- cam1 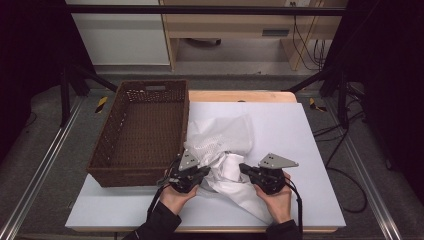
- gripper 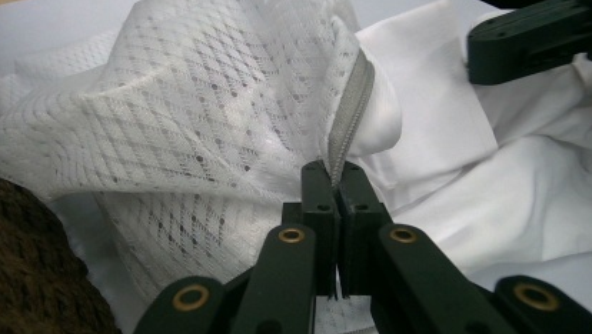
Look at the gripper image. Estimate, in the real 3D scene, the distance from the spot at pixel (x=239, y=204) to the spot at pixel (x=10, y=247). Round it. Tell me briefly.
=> Around 8 centimetres, point to point.
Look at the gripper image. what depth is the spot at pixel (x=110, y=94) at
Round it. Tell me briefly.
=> Estimated at 11 centimetres.
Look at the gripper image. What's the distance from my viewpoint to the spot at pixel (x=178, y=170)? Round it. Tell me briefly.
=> Looks like 11 centimetres.
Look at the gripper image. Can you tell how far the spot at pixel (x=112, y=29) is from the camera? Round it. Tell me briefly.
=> Around 27 centimetres.
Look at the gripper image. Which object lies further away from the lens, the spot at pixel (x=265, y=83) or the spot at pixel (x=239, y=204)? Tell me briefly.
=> The spot at pixel (x=265, y=83) sits farther back.
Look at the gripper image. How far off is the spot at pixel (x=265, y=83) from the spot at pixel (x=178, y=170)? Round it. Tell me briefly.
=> Roughly 6 centimetres in a straight line.
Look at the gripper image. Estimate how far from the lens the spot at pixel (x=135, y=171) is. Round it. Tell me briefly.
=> Approximately 11 centimetres.
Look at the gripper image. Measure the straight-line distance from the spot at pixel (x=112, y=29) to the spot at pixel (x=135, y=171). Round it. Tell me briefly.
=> Best guess: 23 centimetres.
